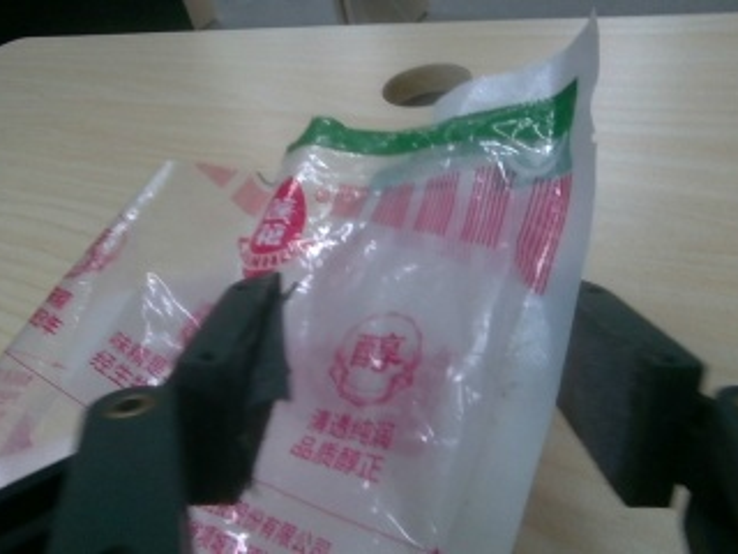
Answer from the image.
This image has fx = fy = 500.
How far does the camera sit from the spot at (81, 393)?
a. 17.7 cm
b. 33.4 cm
a
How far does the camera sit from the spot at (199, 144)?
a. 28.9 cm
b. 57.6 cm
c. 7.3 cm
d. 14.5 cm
a
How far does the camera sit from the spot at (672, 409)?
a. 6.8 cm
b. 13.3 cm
a
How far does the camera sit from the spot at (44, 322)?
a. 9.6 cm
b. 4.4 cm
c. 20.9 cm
c
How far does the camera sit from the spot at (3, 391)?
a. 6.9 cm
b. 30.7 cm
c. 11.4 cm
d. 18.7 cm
d
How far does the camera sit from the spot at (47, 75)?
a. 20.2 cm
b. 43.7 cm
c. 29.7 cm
b
